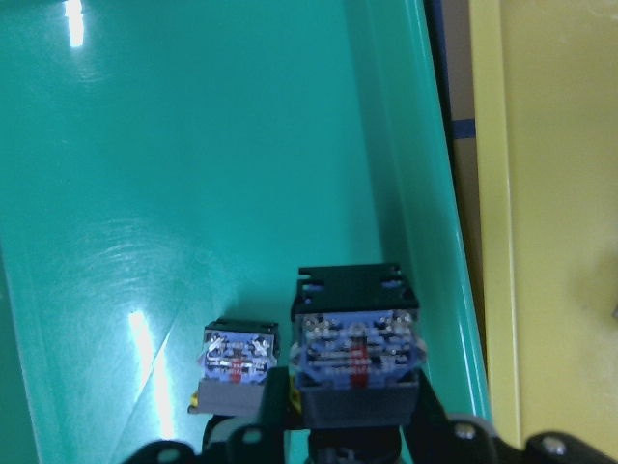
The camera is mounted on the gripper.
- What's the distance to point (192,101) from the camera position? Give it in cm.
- Depth: 23.1 cm.
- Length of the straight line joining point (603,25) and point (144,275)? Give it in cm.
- About 27.3 cm.
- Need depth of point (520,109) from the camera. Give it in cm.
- About 23.4 cm from the camera.
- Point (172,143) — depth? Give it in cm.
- Maybe 23.2 cm.
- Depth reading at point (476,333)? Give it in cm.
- About 20.5 cm.
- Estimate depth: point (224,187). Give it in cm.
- Roughly 23.3 cm.
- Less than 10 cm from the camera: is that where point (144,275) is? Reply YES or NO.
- NO
